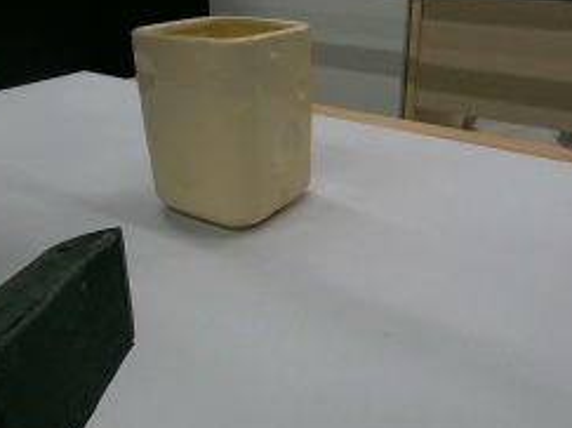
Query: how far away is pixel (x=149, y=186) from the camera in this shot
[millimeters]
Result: About 369mm.
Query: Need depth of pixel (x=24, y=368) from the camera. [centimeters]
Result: About 6.4cm.
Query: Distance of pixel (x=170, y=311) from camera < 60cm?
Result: Yes.
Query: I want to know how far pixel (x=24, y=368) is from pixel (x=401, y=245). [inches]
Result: About 9.6in.
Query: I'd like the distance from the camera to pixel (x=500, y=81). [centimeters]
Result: About 137.5cm.
